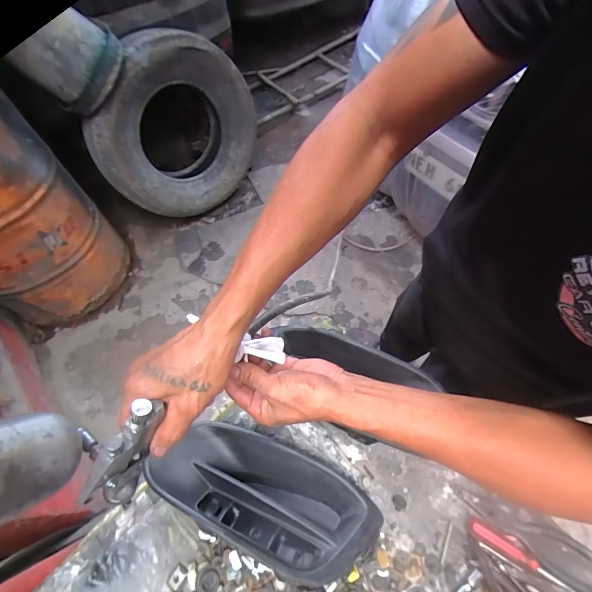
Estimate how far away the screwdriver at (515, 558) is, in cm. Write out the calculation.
Edge pixels: (469, 532), (572, 588)
True size across the view ~ 14.7 cm
Apparent size = sqrt((572 - 469)**2 + (588 - 532)**2) = 117 px
Focal length ~ 340 px
Distance from the camera = focal length * true size / apparent size = 340 * 14.7 / 117 = 42.7 cm
